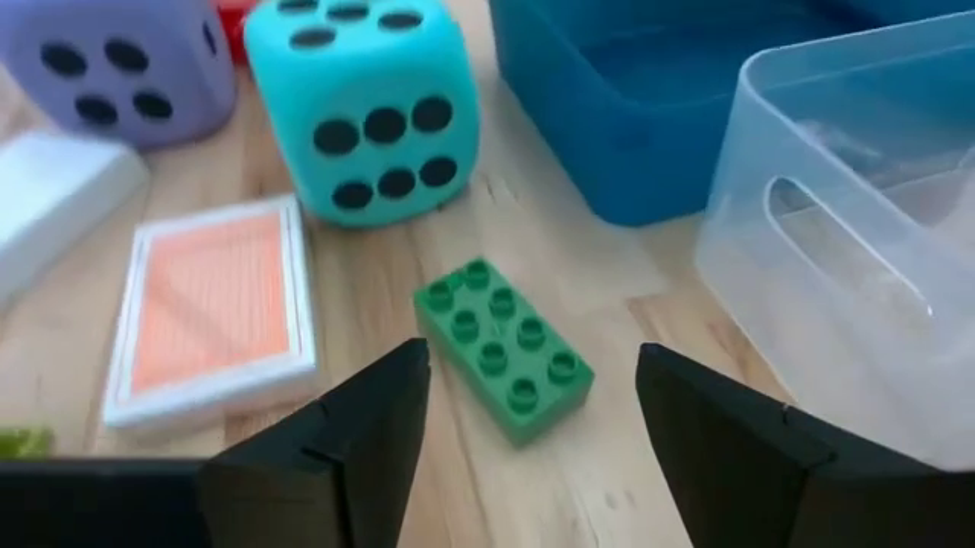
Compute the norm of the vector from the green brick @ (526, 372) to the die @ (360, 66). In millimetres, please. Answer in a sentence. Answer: In the real scene, the green brick @ (526, 372) and the die @ (360, 66) are separated by 120 millimetres, point to point.
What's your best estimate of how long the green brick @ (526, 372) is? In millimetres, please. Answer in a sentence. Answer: The maximum extent of the green brick @ (526, 372) is roughly 64 millimetres.
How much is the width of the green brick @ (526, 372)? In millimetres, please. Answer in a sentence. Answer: The width of the green brick @ (526, 372) is 33 millimetres.
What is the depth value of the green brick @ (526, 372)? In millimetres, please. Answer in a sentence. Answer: From the viewpoint of this photo, the green brick @ (526, 372) is 163 millimetres away.
